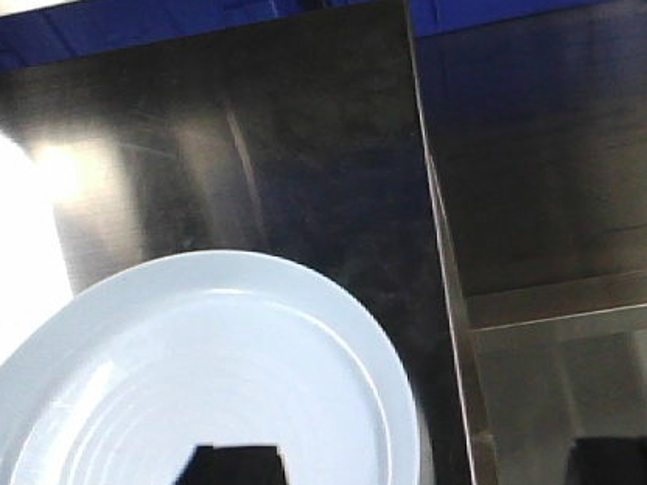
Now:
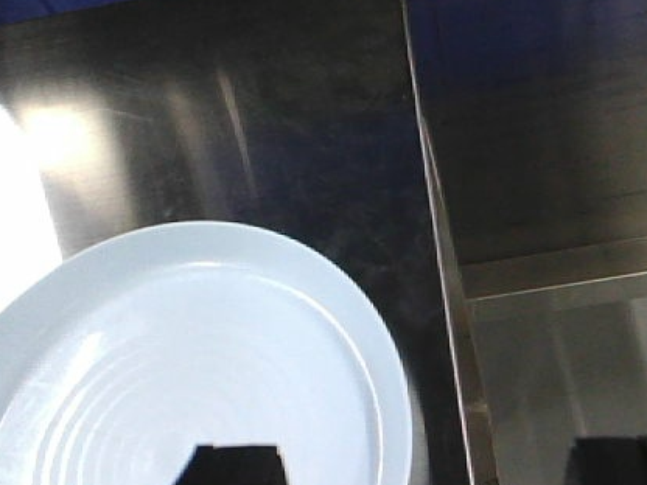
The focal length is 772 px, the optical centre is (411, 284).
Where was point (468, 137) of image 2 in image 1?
[473, 172]
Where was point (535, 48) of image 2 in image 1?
[538, 87]
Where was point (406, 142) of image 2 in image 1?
[414, 176]
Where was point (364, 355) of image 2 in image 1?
[374, 377]
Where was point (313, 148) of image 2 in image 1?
[325, 182]
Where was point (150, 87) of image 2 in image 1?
[170, 124]
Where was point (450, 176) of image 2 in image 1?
[455, 210]
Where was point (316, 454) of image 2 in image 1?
[327, 472]
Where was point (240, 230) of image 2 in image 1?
[256, 259]
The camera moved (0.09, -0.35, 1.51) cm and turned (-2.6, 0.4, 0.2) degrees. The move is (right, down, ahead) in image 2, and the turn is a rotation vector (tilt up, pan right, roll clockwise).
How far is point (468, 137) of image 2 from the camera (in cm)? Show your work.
Match in image 1: (473, 172)
Lens distortion: small
With the camera's turn undone = (473, 172) rotated by (2.6, -0.4, -0.2) degrees = (468, 136)
Parallax in y = 136 - 137 = -1 px, too small to triangulate
Depth ~ 86.4 cm
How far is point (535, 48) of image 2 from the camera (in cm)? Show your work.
Match in image 1: (538, 87)
Lens distortion: small
With the camera's turn undone = (538, 87) rotated by (2.6, -0.4, -0.2) degrees = (533, 49)
Parallax in x = 533 - 535 = -2 px, too small to triangulate
Depth ~ 90.7 cm
